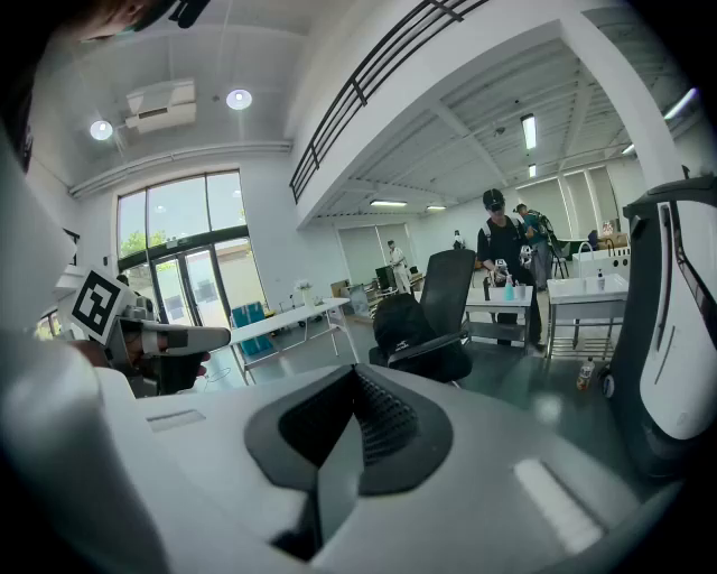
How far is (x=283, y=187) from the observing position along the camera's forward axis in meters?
4.101

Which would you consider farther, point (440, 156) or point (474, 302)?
point (440, 156)

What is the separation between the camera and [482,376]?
3.464 feet

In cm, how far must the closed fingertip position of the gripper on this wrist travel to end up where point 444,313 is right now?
87.2

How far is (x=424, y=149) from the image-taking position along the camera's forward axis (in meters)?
2.267

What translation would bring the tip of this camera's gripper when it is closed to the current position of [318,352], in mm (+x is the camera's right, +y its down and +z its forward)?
(-510, 964, 2221)

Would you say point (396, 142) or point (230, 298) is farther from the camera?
point (230, 298)

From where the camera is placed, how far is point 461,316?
2.186ft

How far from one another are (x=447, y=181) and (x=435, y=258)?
4107 millimetres

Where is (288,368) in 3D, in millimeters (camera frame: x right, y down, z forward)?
(-877, 1144, 2038)

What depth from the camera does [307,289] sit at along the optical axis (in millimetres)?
1401

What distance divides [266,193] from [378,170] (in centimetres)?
296.8

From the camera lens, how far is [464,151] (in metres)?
2.364

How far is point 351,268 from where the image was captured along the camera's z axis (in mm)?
5219

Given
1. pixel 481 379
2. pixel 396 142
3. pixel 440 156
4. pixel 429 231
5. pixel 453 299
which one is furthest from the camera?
pixel 429 231

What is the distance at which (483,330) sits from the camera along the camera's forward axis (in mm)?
1420

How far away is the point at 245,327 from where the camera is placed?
4.674ft

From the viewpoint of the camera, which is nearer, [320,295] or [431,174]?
[431,174]

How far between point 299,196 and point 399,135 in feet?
9.339

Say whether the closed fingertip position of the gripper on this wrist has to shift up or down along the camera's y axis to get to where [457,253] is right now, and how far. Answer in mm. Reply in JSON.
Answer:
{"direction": "up", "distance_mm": 195}

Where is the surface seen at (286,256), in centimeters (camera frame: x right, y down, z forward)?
(-175.1, -67.2, 416.6)

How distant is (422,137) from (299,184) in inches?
116.99

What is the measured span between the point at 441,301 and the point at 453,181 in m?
4.507

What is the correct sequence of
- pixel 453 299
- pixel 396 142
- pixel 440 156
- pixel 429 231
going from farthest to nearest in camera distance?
1. pixel 429 231
2. pixel 440 156
3. pixel 396 142
4. pixel 453 299

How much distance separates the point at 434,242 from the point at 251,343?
19.825 feet

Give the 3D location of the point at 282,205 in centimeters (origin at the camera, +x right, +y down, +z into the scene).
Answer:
(-190.5, -204.1, 411.2)

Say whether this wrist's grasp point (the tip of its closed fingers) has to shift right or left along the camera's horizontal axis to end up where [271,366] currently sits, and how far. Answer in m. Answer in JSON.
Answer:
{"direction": "left", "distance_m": 1.192}
